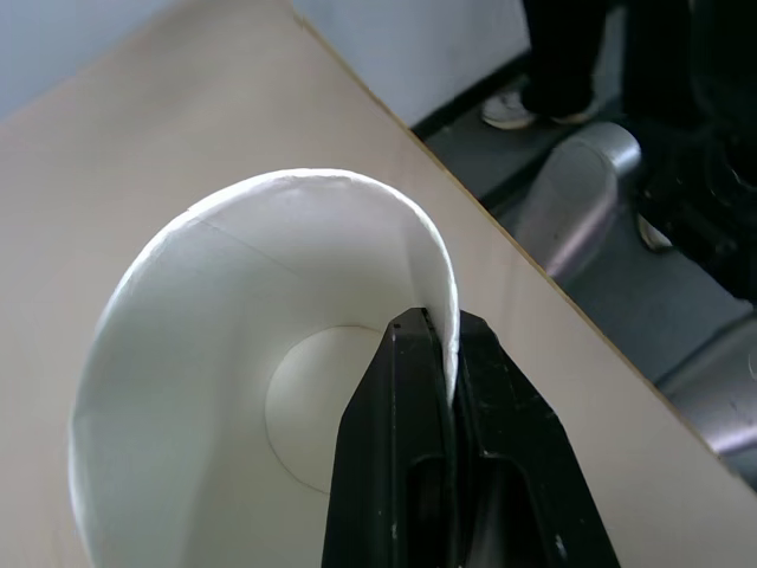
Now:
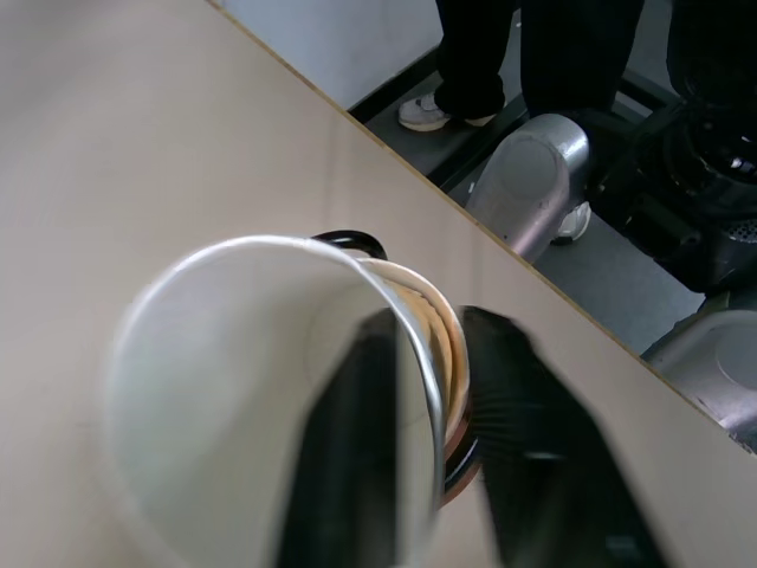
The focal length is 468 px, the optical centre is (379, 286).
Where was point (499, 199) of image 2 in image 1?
[551, 201]
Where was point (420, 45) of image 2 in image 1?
[509, 43]
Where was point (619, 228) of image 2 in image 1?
[666, 234]
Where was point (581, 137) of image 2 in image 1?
[633, 146]
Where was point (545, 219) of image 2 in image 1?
[594, 222]
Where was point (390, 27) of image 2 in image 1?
[479, 27]
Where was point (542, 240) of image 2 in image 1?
[592, 243]
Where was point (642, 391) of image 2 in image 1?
[639, 379]
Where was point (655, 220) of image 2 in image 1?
[693, 228]
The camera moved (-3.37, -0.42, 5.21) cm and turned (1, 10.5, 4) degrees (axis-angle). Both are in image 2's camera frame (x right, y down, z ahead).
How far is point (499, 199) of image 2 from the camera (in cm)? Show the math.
Same point in image 1: (551, 201)
Lens distortion: small
Corrected for the turn = (551, 201) rotated by (-1, -10.5, -4) degrees = (453, 205)
Shift in x = 453 - 499 = -46 px
Pixels from centre = 453 - 379 = 74 px
Depth = (focal length · move right - pixels from centre · move ahead) / shift = (468 · (-3.37) - 74 · 5.21) / (-46) = (-1577.16 - 385.54) / (-46) = -1962.7 / (-46) = 42.7 cm
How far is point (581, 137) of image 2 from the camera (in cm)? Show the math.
Same point in image 1: (633, 146)
Lens distortion: small
Corrected for the turn = (633, 146) rotated by (-1, -10.5, -4) degrees = (521, 152)
Shift in x = 521 - 581 = -60 px
Pixels from centre = 521 - 379 = 142 px
Depth = (focal length · move right - pixels from centre · move ahead) / shift = (468 · (-3.37) - 142 · 5.21) / (-60) = (-1577.16 - 739.82) / (-60) = -2316.98 / (-60) = 38.6 cm
